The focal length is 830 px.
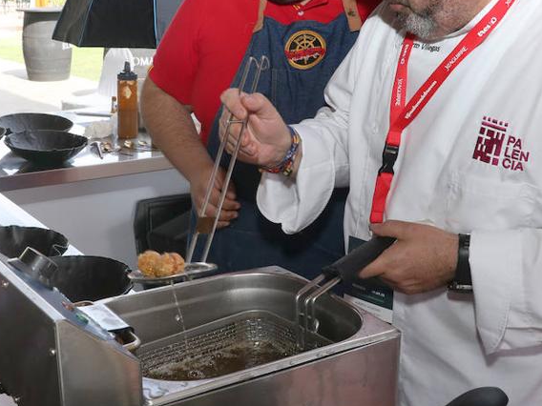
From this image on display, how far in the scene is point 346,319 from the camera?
3.74 feet

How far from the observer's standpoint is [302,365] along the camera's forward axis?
3.33ft

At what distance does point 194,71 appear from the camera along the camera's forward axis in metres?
2.19

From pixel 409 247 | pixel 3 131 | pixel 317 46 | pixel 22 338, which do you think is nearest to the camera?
pixel 22 338

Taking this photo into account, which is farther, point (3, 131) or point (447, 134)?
point (3, 131)

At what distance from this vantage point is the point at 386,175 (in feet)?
4.60

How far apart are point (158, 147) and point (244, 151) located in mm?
867

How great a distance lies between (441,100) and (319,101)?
28.1 inches

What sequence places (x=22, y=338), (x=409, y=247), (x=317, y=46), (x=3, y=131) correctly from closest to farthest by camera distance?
(x=22, y=338) → (x=409, y=247) → (x=317, y=46) → (x=3, y=131)

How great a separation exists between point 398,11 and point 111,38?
2.35m

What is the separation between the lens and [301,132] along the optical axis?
154 cm

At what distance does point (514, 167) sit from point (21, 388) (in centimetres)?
75

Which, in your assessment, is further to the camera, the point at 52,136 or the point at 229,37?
the point at 52,136

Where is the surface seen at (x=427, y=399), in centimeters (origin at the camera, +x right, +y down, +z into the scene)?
(26, 33, 140)

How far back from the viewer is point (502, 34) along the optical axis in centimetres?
127

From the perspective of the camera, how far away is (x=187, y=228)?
3.38 m

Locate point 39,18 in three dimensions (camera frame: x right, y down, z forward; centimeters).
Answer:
(-338, -269, 1212)

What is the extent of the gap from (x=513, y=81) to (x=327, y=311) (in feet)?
1.44

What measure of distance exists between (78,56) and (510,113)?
15.2 metres

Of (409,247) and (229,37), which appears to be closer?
(409,247)

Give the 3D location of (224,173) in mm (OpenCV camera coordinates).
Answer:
(-119, -75, 2135)

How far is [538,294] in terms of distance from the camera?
1.18 metres

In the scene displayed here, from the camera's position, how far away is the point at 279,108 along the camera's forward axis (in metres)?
2.03
